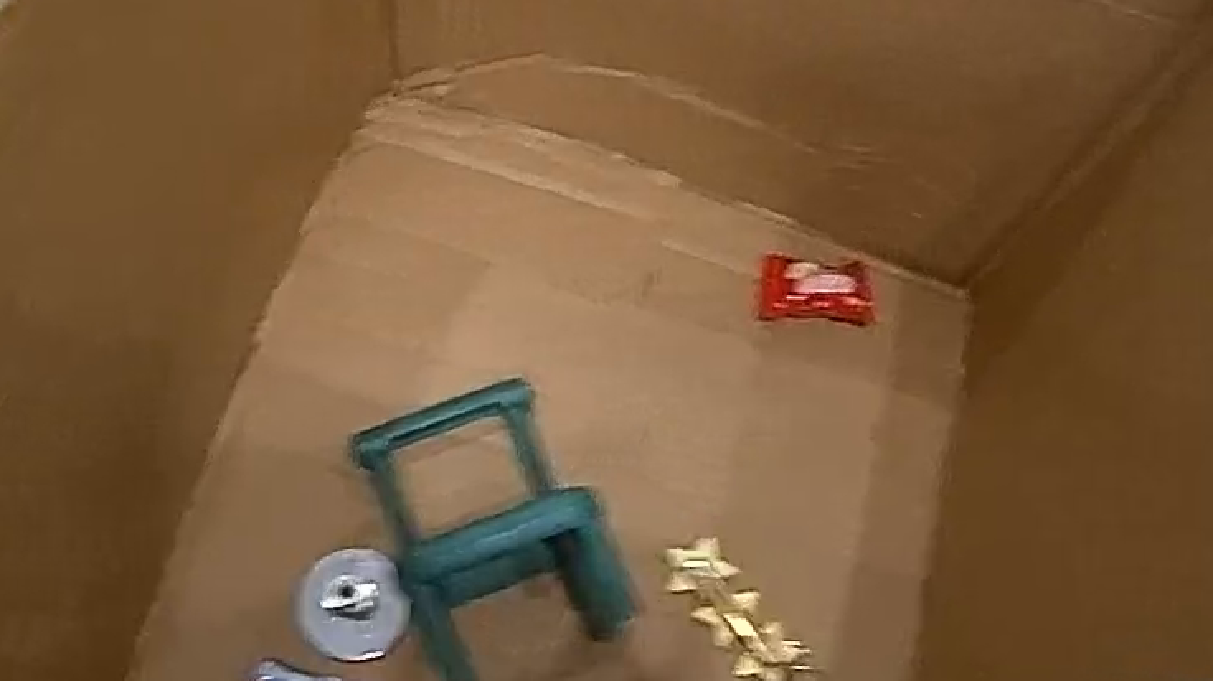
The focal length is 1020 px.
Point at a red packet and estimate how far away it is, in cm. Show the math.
Position in the image: (817, 291)
Endpoints: (757, 287), (876, 294)
Size in pixels = √((876 - 757)² + (294 - 287)²) = 119 px
Real size ≈ 4.7 cm
Distance = focal length · real size / size in pixels = 1020 · 4.7 / 119 = 40.3 cm
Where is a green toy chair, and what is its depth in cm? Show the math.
Position in the image: (499, 520)
Endpoints: (396, 569), (594, 497)
Size in pixels = √((594 - 396)² + (569 - 497)²) = 211 px
Real size ≈ 6.0 cm
Distance = focal length · real size / size in pixels = 1020 · 6.0 / 211 = 29.0 cm
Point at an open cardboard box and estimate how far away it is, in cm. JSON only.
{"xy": [1136, 493], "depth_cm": 24.6}
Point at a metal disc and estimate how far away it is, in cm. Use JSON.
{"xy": [349, 601], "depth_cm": 31.7}
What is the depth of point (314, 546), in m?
0.33
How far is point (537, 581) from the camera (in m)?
0.34
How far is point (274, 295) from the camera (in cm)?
35.1
